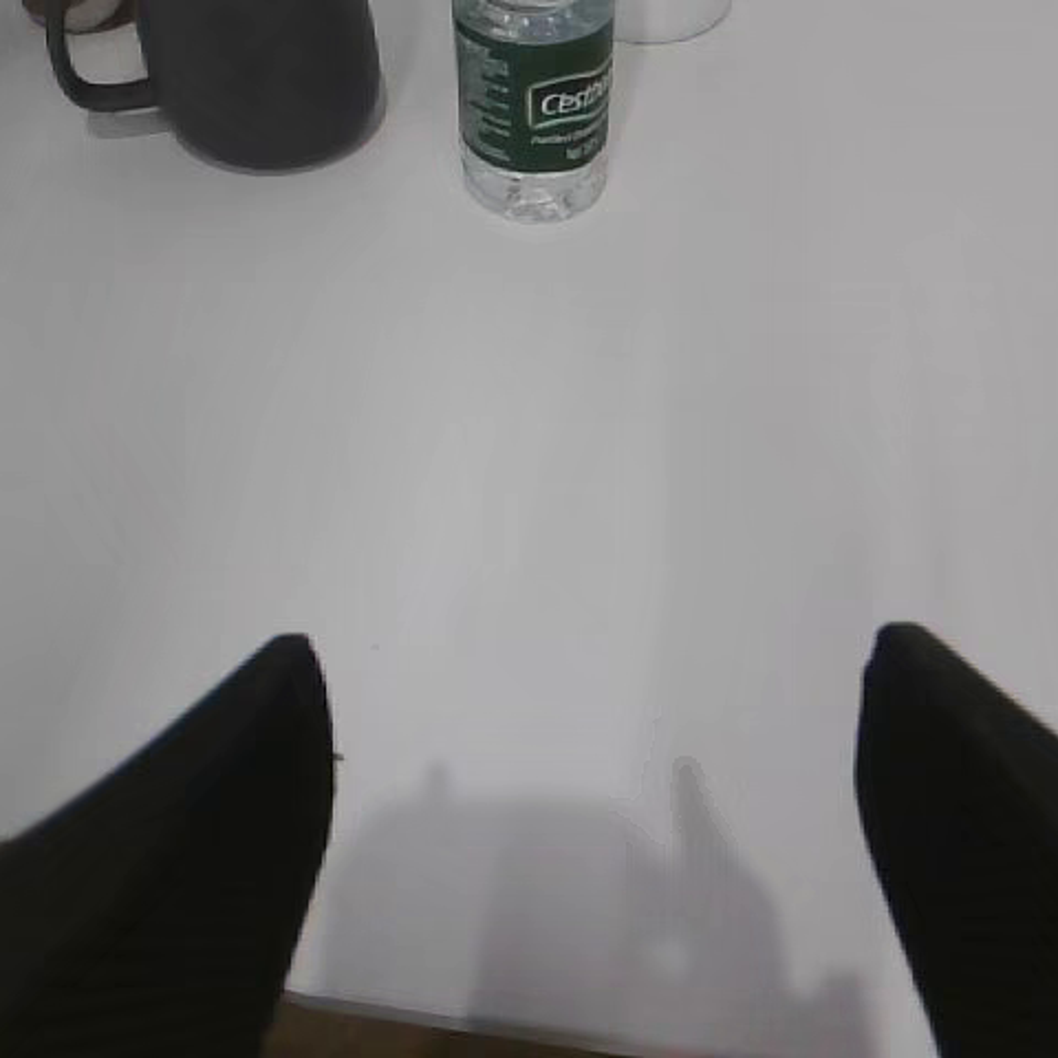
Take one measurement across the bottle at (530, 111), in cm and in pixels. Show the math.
Real span ≈ 5.2 cm
Opposite edges: (461, 111), (607, 111)
Span in the image = 607 - 461 = 146 px
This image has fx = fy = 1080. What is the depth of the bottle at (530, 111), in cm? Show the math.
Distance = focal length * real span / span in the image = 1080 * 5.2 / 146 = 38.5 cm
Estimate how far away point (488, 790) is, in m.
0.297
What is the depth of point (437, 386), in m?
0.374
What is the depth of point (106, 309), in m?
0.391
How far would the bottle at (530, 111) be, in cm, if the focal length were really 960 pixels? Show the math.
Distance = focal length * real span / span in the image = 960 * 5.2 / 146 = 34.2 cm
